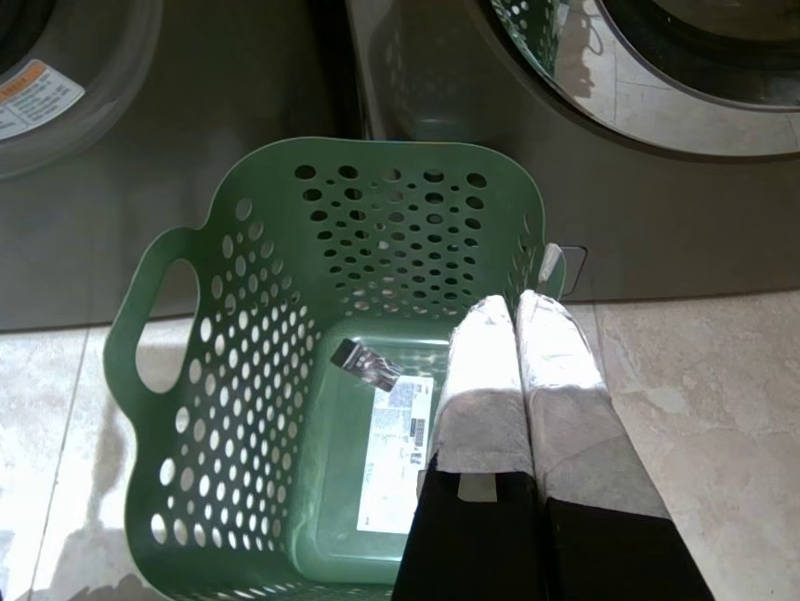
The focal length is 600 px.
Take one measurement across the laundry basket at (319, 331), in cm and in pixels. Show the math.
Real size ≈ 39.6 cm
Opposite edges: (175, 600), (421, 143)
Size in the image = √((421 − 175)² + (600 − 143)²) = 519 px
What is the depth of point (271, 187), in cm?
55.1
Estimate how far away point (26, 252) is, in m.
0.632
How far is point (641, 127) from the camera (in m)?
0.495
